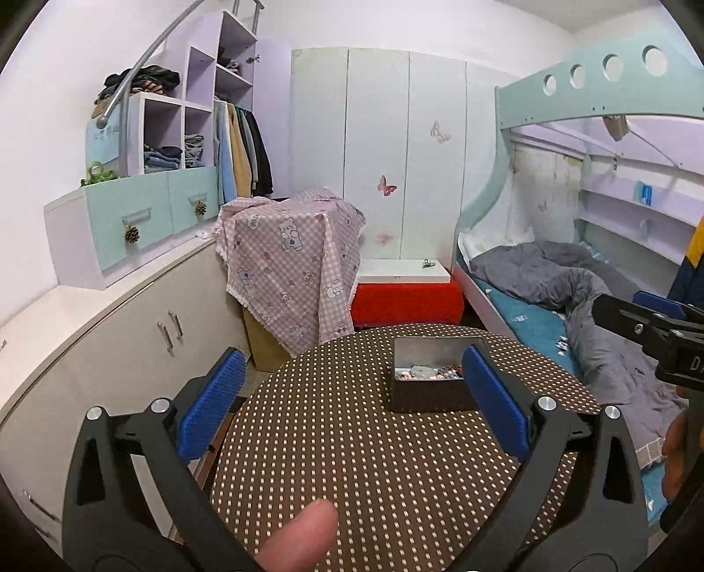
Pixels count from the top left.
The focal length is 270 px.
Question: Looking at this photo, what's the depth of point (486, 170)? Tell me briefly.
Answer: Relative to the camera, point (486, 170) sits at a depth of 1.59 m.

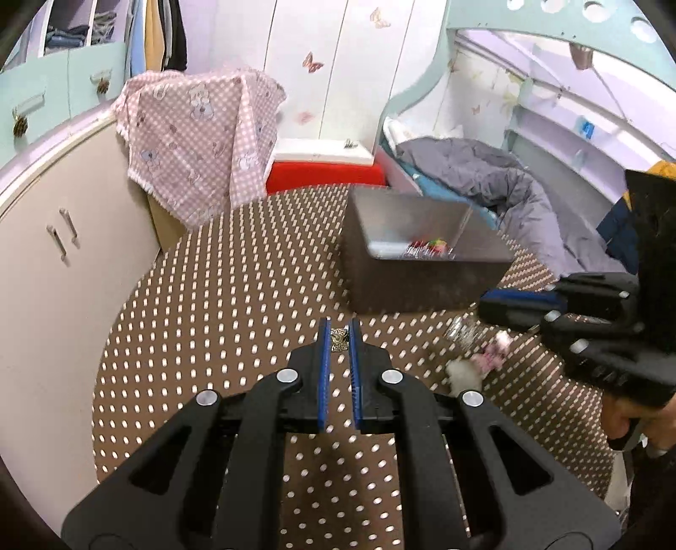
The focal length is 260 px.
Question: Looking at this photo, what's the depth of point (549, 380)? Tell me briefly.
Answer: Relative to the camera, point (549, 380) sits at a depth of 0.18 m.

